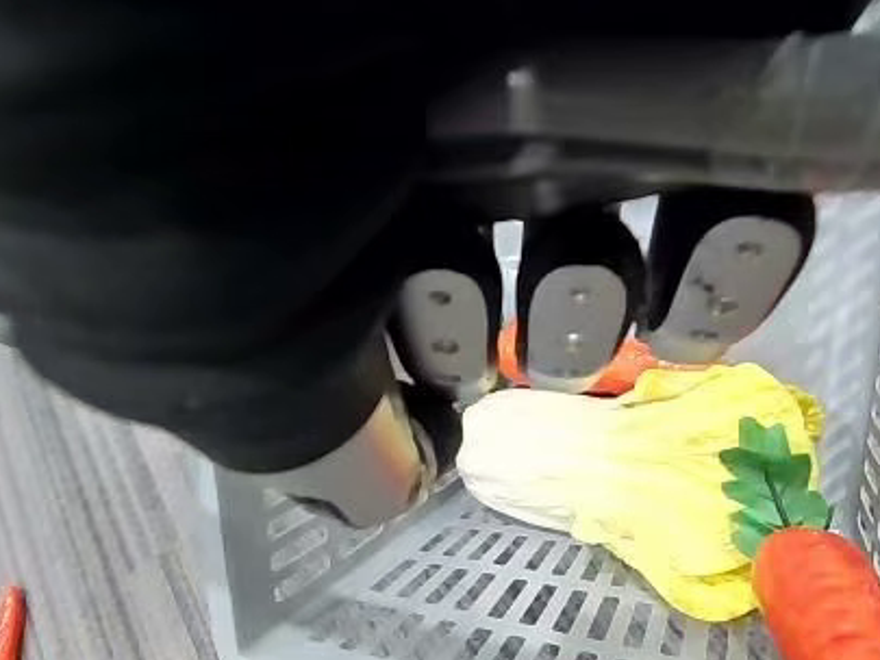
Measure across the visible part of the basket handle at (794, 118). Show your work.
Real size ≈ 1.3 cm
Edges: (790, 36), (799, 190)
Size in the image = √((799 − 790)² + (190 − 36)²) = 154 px
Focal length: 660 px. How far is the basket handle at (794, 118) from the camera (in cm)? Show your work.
Distance = focal length × real size / size in the image = 660 × 1.3 / 154 = 5.6 cm
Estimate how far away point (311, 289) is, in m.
0.06
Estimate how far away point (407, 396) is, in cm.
11.2
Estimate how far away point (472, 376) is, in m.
0.11
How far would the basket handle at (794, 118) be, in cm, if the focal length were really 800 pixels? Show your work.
Distance = focal length × real size / size in the image = 800 × 1.3 / 154 = 6.8 cm
